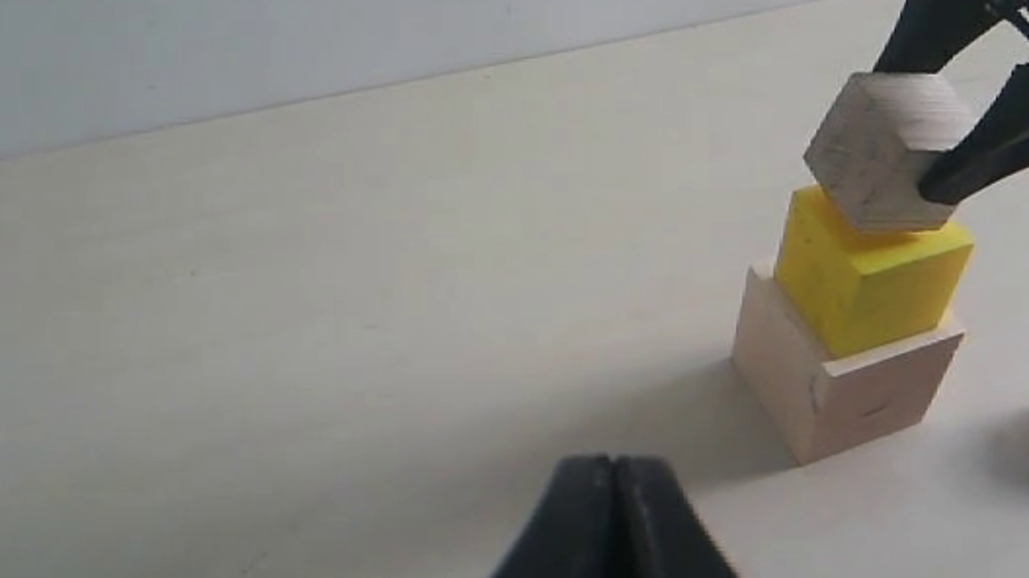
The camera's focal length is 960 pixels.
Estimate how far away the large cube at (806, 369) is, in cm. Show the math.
Real size ≈ 10.7 cm
Edge pixels: (735, 350), (930, 404)
Apparent size = √((930 - 735)² + (404 - 350)²) = 202 px
Distance from the camera = focal length · real size / apparent size = 960 · 10.7 / 202 = 50.9 cm
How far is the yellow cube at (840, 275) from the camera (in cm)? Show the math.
Real size ≈ 8.1 cm
Edge pixels: (780, 259), (947, 304)
Apparent size = √((947 - 780)² + (304 - 259)²) = 173 px
Distance from the camera = focal length · real size / apparent size = 960 · 8.1 / 173 = 44.9 cm
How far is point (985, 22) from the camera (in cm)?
37.8
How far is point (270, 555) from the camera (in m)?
0.47
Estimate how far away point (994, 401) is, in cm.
54.4
